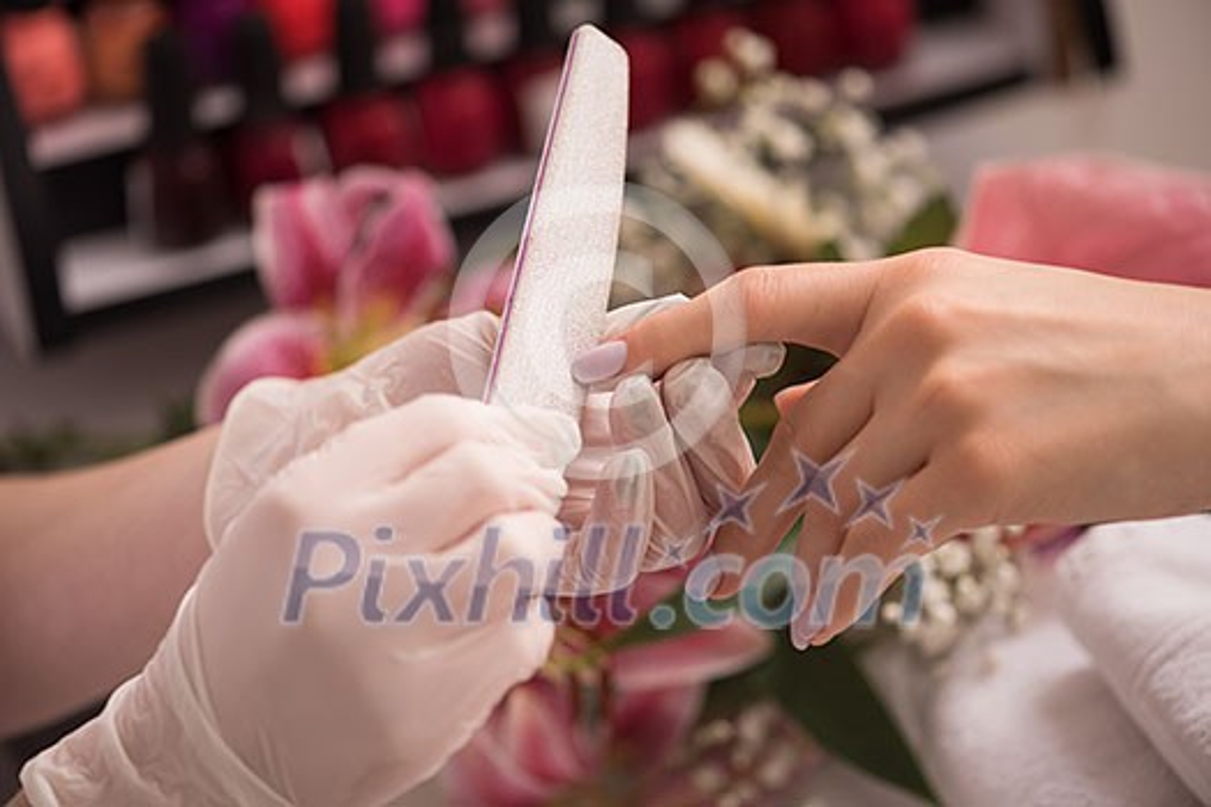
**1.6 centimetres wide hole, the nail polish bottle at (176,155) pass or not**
No.

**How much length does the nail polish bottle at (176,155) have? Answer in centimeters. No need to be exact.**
Roughly 9 centimetres.

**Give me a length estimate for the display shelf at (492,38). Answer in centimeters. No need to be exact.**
Roughly 42 centimetres.

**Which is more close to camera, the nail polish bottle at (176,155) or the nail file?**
The nail file.

